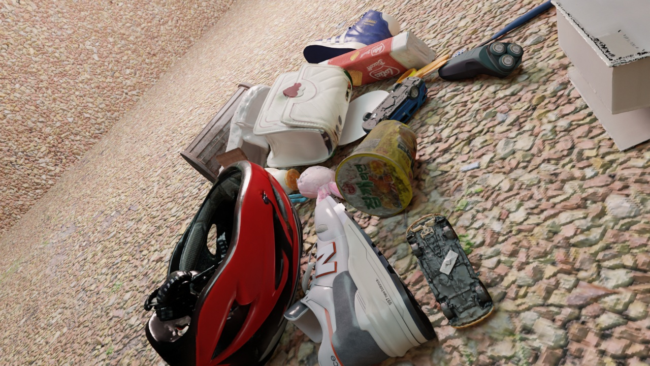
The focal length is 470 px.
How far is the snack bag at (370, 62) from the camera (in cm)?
86.0
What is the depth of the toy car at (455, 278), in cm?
45.7
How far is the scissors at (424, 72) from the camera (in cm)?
76.3
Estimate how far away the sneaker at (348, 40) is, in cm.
99.0
